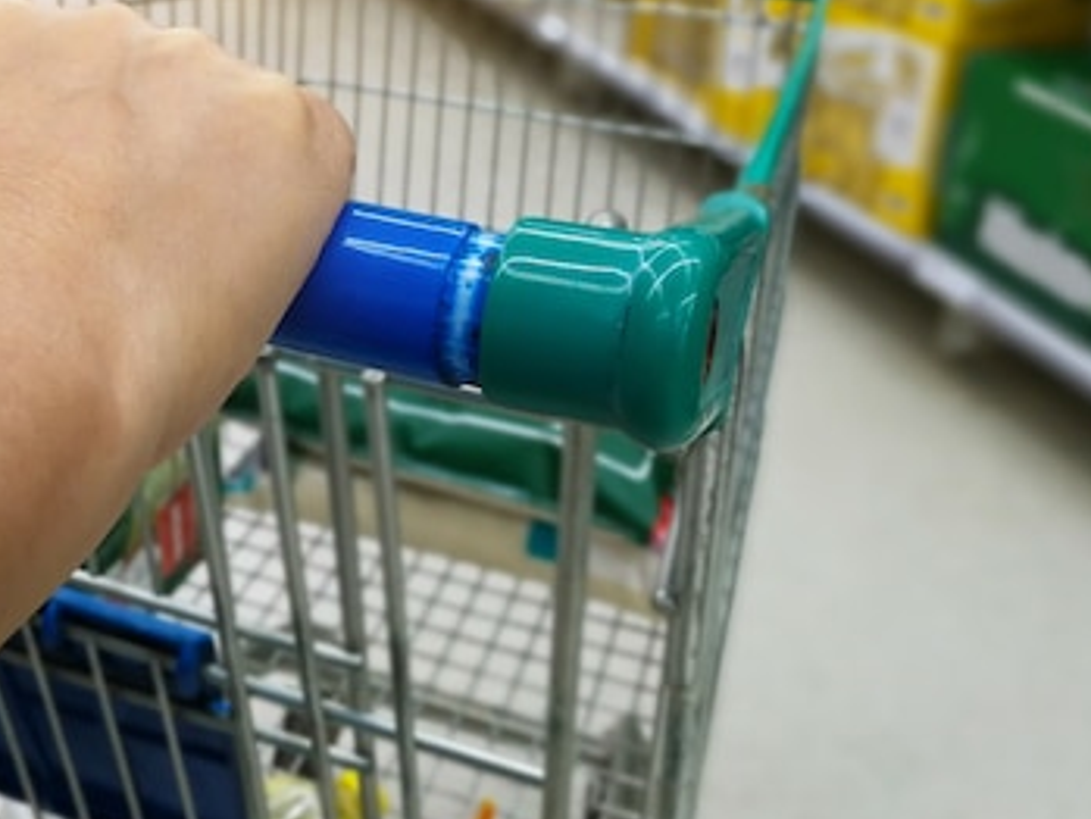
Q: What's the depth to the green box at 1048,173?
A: 2.08 meters.
